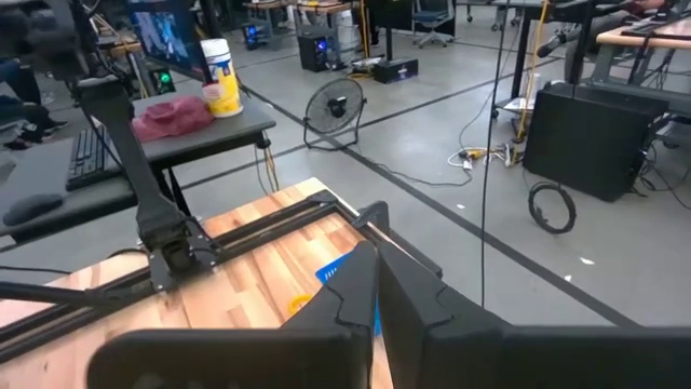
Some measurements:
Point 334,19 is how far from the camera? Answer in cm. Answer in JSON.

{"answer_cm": 531.3}

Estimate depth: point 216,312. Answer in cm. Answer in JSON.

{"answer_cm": 65.1}

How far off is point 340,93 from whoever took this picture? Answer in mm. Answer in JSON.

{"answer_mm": 3050}

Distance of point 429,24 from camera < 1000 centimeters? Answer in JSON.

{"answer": true}

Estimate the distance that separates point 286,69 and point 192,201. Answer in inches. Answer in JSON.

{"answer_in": 140.5}

